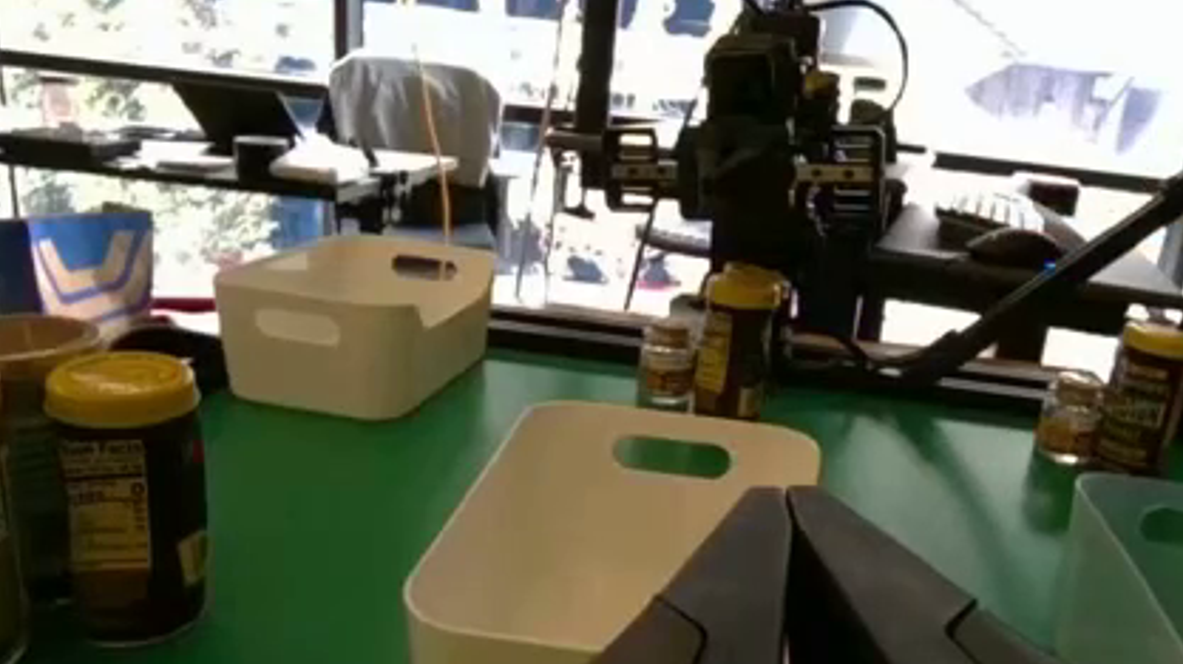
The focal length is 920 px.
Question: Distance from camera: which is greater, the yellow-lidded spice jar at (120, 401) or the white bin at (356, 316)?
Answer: the white bin

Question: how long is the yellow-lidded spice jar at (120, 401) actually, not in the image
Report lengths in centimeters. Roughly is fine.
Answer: 12 cm

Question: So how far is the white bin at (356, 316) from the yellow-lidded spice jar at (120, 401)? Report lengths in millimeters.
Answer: 239 mm

